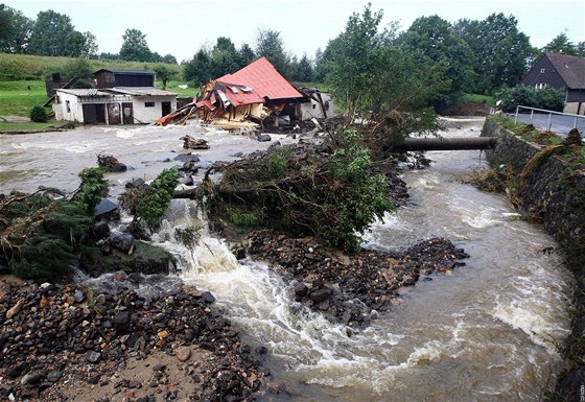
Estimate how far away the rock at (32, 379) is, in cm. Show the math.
Edges: (20, 380), (41, 377)
Real size: about 31.4 cm
Size in the image = sqrt((41 - 20)^2 + (380 - 377)^2) = 21 px
Focal length: about 420 px
Distance from the camera = focal length * real size / size in the image = 420 * 31.4 / 21 = 628.0 cm
